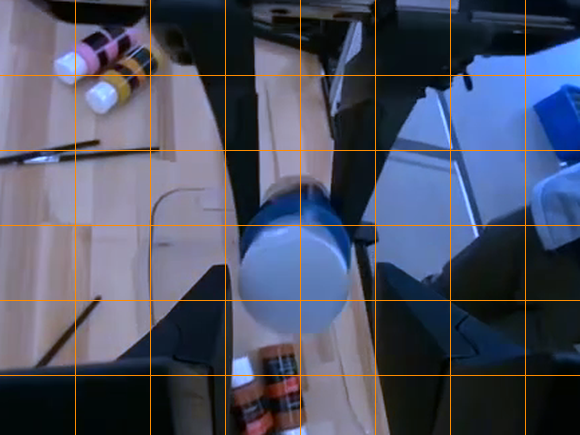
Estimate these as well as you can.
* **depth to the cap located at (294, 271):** 4.1 inches
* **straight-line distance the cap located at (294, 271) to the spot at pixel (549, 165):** 119.0 inches
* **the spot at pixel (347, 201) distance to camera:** 5.6 inches
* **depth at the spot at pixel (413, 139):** 83.6 inches
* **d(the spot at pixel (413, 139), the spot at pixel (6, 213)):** 78.0 inches
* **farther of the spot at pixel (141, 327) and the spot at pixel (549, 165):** the spot at pixel (549, 165)
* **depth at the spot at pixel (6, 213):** 14.4 inches
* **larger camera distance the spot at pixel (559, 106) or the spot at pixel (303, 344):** the spot at pixel (559, 106)
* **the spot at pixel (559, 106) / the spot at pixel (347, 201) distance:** 122.7 inches
